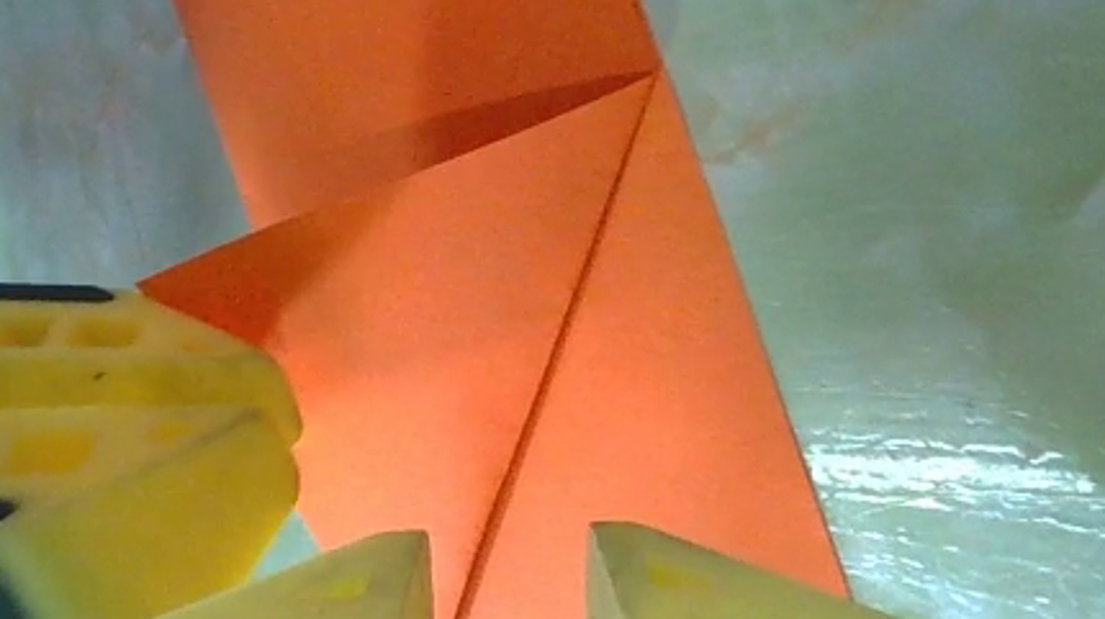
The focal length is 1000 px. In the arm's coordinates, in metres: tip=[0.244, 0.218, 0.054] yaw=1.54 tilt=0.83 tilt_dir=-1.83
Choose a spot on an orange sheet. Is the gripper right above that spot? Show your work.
Orange sheet: at (486, 273)
Going straight down, the gripper lands at: (762, 415)
Gap right in the image ≈ -0.044 m
Gap up in the image ≈ 0.009 m
Image right, in the arm's axes = (cos(yaw), sin(yaw)) = (cos(1.54), sin(1.54)) = (0.031, 1.000)
Image up, in the arm's axes = (-sin(yaw), cos(yaw)) = (-1.000, 0.031)
Move = gap right · image right + gap up · image up = -0.044 · (0.031, 1.000) + 0.009 · (-1.000, 0.031) = (-0.010, -0.044) m
Goal = tip + move = (0.244, 0.218) + (-0.010, -0.044) = (0.234, 0.174) m
Distance to move = √((-0.010)² + (-0.044)²) = 0.045 m
Lined up (within 0.02 m)? 0.045 ≥ 0.02, so no
